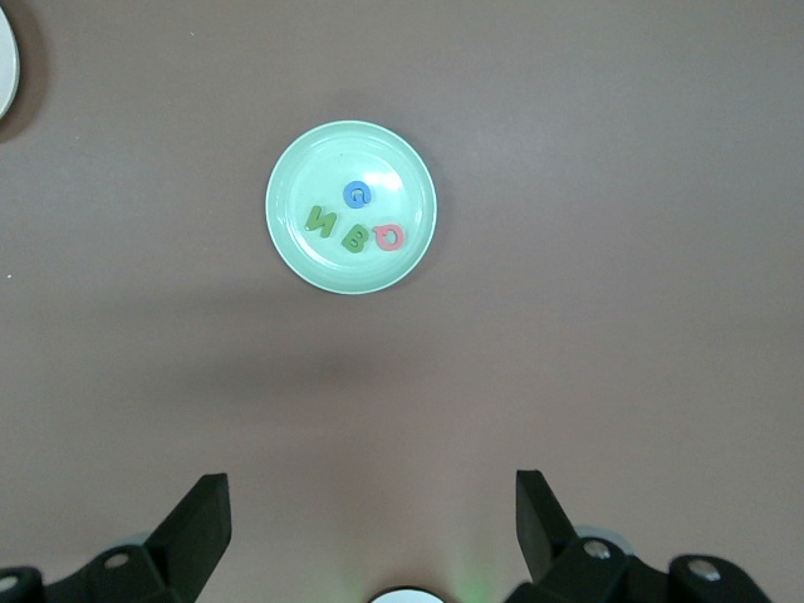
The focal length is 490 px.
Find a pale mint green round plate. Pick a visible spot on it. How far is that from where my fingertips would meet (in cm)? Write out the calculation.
Where the fingertips would meet: at (372, 480), depth ~ 16.4 cm
Pale mint green round plate: at (349, 195), depth ~ 58.0 cm
Forward = object depth - fingertip depth = 58.0 - 16.4 = 41.6 cm
Right of the fingertips ~ -5.5 cm
Down from the fingertips ~ -18.9 cm
Total distance = sqrt(forward**2 + right**2 + down**2) = sqrt(41.6**2 + (-5.5)**2 + (-18.9)**2) = 46.0 cm
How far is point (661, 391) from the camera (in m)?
0.631
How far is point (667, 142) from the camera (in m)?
0.572
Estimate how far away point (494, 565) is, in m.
0.680
